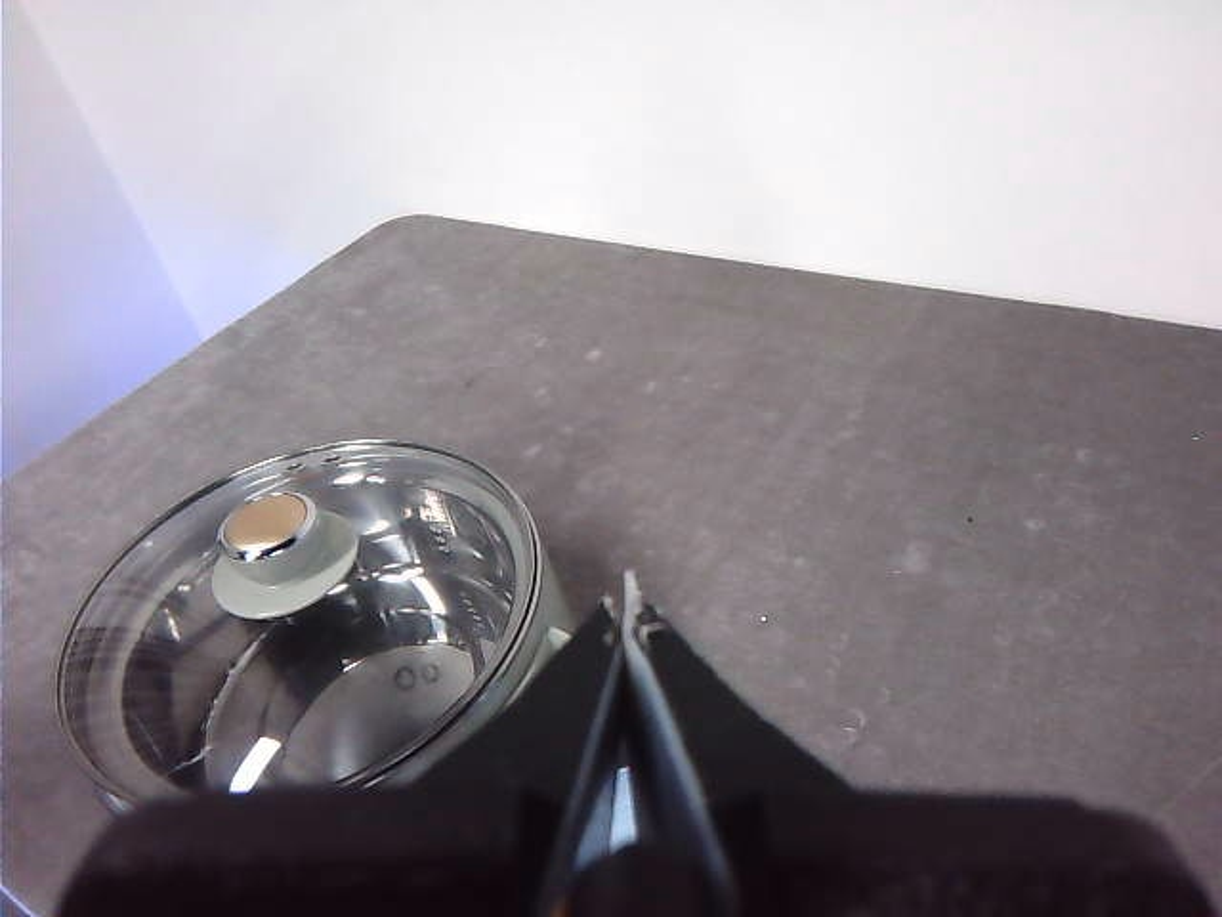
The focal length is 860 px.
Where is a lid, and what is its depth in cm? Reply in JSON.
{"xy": [382, 514], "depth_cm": 53.6}
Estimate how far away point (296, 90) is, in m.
1.092
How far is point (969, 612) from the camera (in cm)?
54.0
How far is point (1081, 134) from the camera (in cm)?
68.1
